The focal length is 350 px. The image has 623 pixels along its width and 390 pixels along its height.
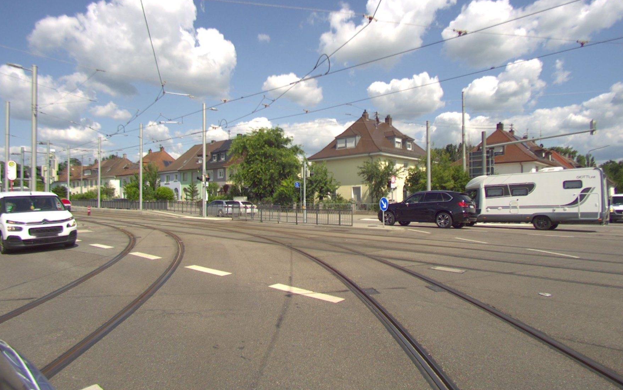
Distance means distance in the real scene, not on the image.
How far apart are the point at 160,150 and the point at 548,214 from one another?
234 feet

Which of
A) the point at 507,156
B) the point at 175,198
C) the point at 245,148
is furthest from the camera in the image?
the point at 175,198

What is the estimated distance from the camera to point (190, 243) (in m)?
11.5

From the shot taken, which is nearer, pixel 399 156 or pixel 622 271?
pixel 622 271

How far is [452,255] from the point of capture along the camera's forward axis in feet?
29.2

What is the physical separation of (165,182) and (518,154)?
55353 mm

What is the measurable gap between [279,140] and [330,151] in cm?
620

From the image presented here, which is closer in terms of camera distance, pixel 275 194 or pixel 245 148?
pixel 275 194

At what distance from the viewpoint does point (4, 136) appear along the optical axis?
27310 mm

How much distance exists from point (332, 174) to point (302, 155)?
10.5m

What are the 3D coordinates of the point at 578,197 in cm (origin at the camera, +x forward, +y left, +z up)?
(1626, -1212, -11)

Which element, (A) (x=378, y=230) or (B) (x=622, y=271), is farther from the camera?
(A) (x=378, y=230)

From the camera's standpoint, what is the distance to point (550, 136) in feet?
74.6

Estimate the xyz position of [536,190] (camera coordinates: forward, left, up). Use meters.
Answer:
(17.40, -10.95, 0.20)

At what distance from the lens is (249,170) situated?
4162cm

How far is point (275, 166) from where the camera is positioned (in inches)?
1599

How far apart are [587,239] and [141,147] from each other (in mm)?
35842

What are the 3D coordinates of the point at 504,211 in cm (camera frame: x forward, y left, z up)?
(1828, -986, -81)

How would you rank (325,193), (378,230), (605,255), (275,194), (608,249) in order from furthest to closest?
(275,194), (325,193), (378,230), (608,249), (605,255)

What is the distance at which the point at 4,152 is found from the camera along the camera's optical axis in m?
27.3

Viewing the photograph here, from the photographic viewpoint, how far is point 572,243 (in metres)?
11.0

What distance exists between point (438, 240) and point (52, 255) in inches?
454

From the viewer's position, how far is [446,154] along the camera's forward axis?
3308 centimetres
